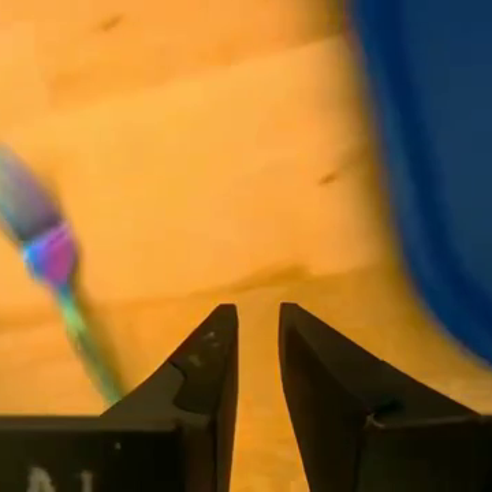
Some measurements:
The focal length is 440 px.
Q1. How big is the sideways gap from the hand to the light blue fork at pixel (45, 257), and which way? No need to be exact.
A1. left: 8cm

